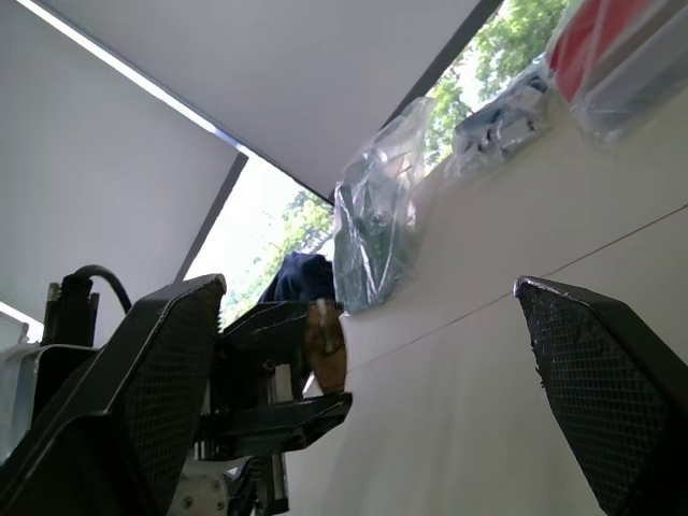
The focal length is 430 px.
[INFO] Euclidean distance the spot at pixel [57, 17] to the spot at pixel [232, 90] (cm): 36.1
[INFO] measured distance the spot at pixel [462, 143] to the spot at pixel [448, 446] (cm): 36.6
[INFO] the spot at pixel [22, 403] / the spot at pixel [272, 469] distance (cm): 9.6
